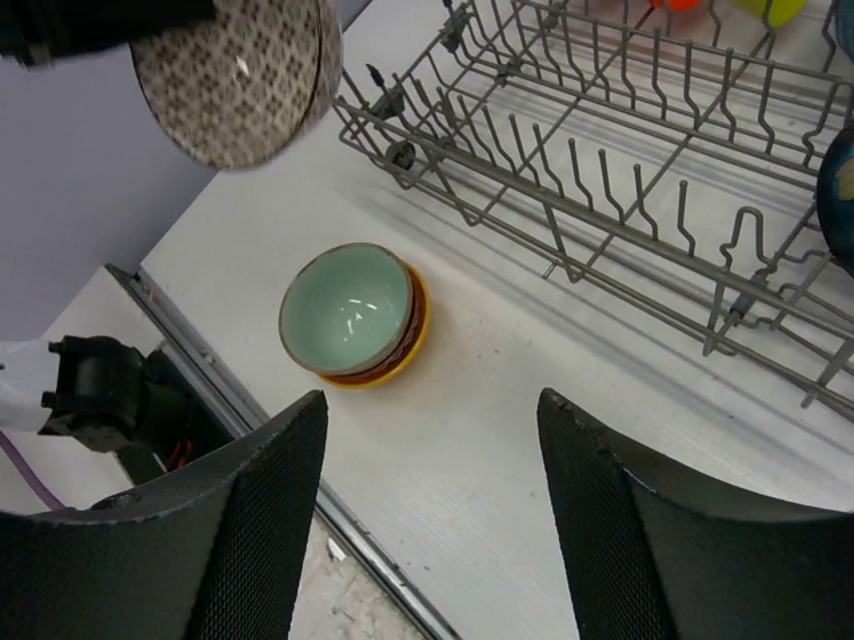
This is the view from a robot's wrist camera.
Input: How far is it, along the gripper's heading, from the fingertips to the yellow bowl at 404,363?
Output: About 17.2cm.
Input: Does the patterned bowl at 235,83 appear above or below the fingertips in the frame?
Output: Above.
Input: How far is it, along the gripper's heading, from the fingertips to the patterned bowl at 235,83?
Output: About 20.2cm.
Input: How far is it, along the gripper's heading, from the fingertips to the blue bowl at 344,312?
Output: About 19.7cm.
